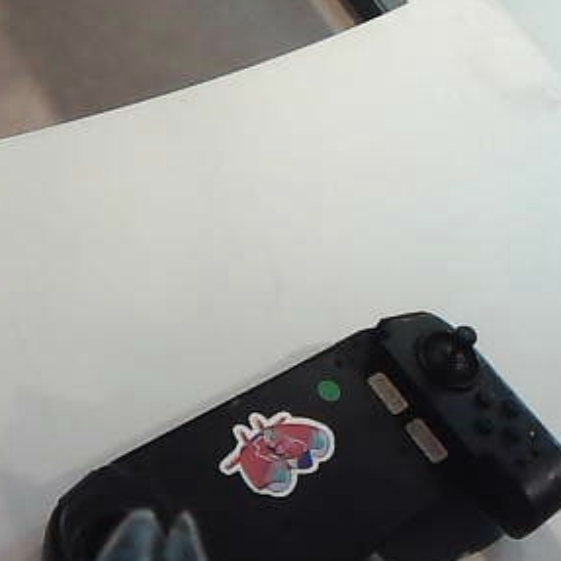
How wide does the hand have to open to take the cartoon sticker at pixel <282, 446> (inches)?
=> Roughly 1.4 inches
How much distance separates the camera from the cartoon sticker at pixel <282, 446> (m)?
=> Roughly 0.367 metres
